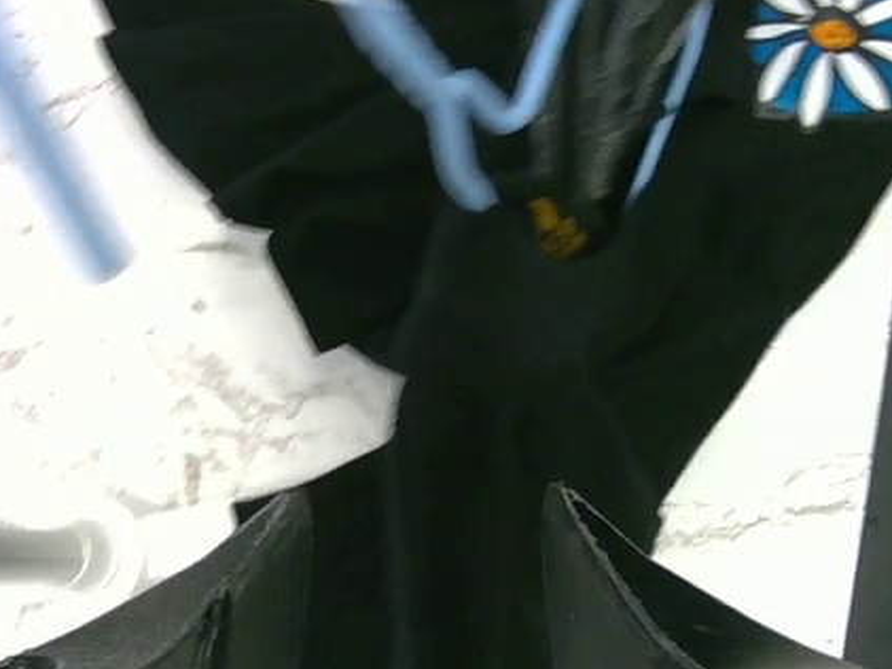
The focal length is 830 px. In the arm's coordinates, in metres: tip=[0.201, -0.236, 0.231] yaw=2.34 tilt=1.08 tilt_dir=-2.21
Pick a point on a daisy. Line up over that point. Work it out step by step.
Daisy: pixel (829, 37)
Spot straight below the gripper: (584, 534)
Gap right in the image ≈ 0.110 m
Gap up in the image ≈ 0.197 m
Image right, in the arm's axes = (cos(yaw), sin(yaw)) = (cos(2.34), sin(2.34)) = (-0.696, 0.718)
Image up, in the arm's axes = (-sin(yaw), cos(yaw)) = (-0.718, -0.696)
Move = gap right · image right + gap up · image up = 0.110 · (-0.696, 0.718) + 0.197 · (-0.718, -0.696) = (-0.218, -0.058) m
Goal = tip + move = (0.201, -0.236) + (-0.218, -0.058) = (-0.017, -0.294) m
Length of the move = √((-0.218)² + (-0.058)²) = 0.226 m
Lined up already (within 0.02 m)? 0.226 ≥ 0.02, so no
